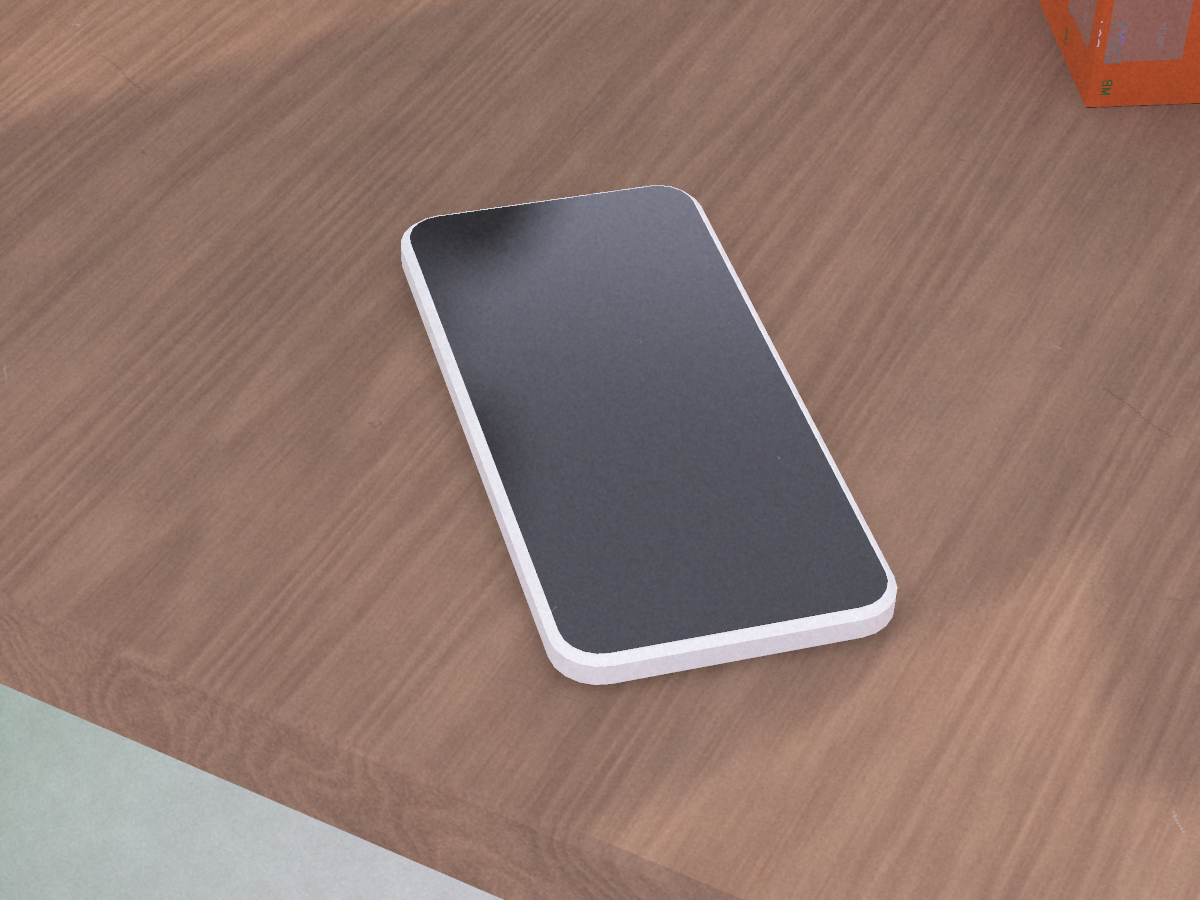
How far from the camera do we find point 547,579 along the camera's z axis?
52.9cm

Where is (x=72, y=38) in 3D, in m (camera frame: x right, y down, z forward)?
(-0.134, -0.104, 0.682)

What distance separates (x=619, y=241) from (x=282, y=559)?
12.0 cm

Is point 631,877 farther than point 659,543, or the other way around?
point 659,543

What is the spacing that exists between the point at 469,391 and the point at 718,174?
10.9cm

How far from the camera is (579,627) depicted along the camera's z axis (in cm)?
51.9

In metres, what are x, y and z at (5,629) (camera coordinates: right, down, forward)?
(-0.119, 0.036, 0.537)

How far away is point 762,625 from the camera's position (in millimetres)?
521

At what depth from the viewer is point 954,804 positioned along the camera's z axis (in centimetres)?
49.9

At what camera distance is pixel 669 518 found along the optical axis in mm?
543

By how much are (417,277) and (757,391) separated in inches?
3.28

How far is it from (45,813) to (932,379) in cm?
116.1

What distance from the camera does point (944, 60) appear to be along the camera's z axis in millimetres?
688

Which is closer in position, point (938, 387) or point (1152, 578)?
point (1152, 578)

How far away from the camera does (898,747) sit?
0.509 m

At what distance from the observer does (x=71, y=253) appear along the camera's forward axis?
0.615 metres

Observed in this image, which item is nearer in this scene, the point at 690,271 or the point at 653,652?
the point at 653,652
